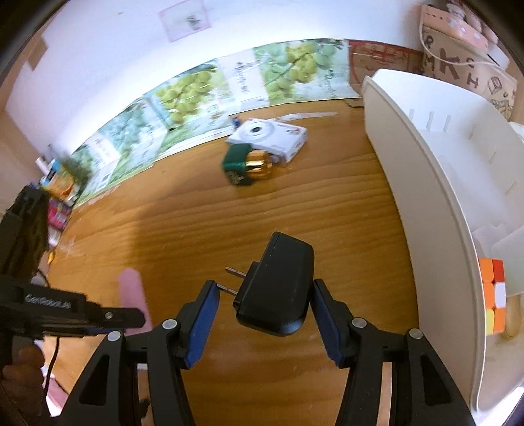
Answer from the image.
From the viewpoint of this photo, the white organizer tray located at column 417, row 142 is 10.0cm away.
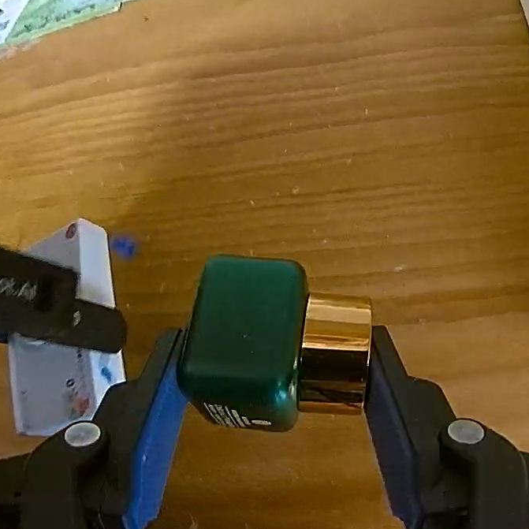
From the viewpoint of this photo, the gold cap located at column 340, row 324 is 11.1cm away.
